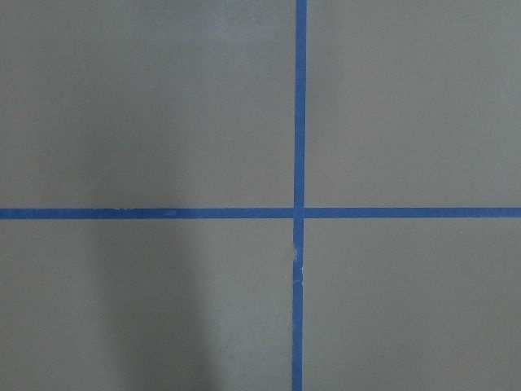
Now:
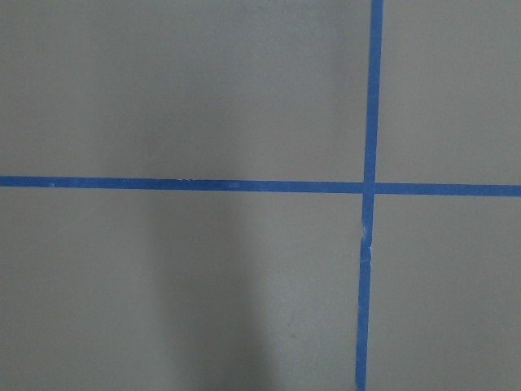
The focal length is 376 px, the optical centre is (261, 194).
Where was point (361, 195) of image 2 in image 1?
[291, 219]
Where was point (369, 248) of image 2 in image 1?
[301, 269]
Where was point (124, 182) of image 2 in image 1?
[61, 212]
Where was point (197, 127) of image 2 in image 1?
[134, 158]
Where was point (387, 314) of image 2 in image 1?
[319, 331]
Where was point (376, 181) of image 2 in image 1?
[305, 206]
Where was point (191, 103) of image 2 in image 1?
[128, 135]
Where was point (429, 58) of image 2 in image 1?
[348, 94]
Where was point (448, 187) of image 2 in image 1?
[369, 211]
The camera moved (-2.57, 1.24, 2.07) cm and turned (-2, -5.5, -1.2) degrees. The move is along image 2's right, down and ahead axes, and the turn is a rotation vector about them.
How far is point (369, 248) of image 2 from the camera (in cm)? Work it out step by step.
Same point in image 1: (301, 269)
Lens distortion: small
Without the rotation = (301, 269) rotated by (2, 5.5, 1.2) degrees = (336, 258)
Shift in x = 336 - 369 = -33 px
Pixels from centre = 336 - 261 = 75 px
Depth = (focal length * move right - pixels from centre * move ahead) / shift = (376 * (-2.57) - 75 * 2.07) / (-33) = (-966.32 - 155.25) / (-33) = -1121.57 / (-33) = 34.0 cm
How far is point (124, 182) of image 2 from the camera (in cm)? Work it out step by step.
Same point in image 1: (61, 212)
Lens distortion: small
Without the rotation = (61, 212) rotated by (2, 5.5, 1.2) degrees = (105, 195)
Shift in x = 105 - 124 = -19 px
Pixels from centre = 105 - 261 = -156 px
Depth = (focal length * move right - pixels from centre * move ahead) / shift = (376 * (-2.57) - (-156) * 2.07) / (-19) = (-966.32 - (-322.92)) / (-19) = -643.4 / (-19) = 33.9 cm
